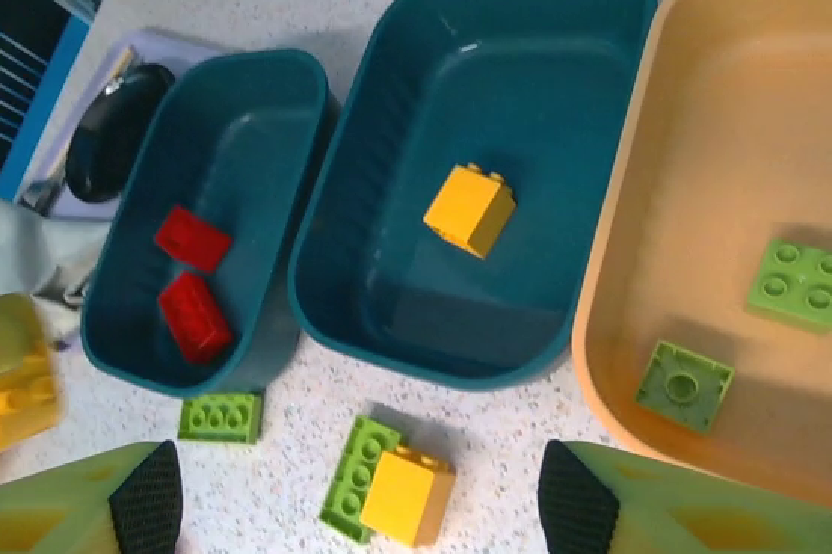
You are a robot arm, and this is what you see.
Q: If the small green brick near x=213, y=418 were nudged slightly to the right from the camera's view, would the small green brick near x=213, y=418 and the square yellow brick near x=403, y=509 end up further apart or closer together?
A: closer together
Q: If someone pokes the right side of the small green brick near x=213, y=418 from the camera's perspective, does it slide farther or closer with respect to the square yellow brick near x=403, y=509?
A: farther
